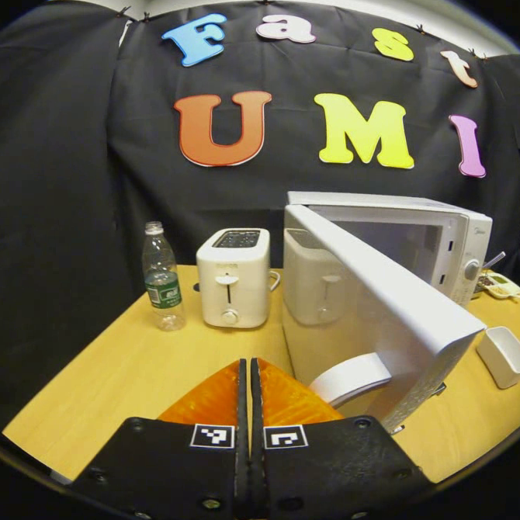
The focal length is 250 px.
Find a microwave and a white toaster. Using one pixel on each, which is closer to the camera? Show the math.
Microwave: at (359, 339), depth ≈ 13.1 cm
White toaster: at (231, 255), depth ≈ 38.9 cm
Depths: 13.1 < 38.9
Closer to the camera: microwave
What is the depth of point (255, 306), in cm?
41.5
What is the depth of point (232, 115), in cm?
65.0
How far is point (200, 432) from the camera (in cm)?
6.1
